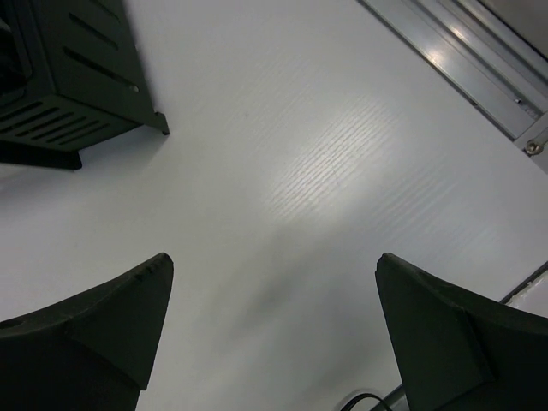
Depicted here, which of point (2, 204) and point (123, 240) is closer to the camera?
point (123, 240)

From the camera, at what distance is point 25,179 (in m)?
0.337

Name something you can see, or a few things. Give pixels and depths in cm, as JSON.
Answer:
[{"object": "black organiser", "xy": [68, 77], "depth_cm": 20.0}]

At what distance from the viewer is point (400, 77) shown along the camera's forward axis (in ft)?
0.897

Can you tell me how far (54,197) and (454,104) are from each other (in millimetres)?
376

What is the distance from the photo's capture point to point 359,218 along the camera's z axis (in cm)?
28.2

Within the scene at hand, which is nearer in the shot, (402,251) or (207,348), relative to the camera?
(402,251)

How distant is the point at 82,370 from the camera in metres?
0.079

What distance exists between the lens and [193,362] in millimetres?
311

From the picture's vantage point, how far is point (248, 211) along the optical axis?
0.978 ft

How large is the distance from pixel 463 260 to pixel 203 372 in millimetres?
248

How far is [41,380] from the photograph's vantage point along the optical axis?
6.6 centimetres

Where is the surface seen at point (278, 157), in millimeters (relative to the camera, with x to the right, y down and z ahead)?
(0, -44, 292)

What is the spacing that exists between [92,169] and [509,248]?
1.229ft

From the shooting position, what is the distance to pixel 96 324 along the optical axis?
8.5 cm

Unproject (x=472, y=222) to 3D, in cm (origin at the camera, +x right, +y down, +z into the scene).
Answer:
(15.5, 1.2, 26.7)

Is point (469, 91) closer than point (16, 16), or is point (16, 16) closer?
point (16, 16)

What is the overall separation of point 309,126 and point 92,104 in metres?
0.163
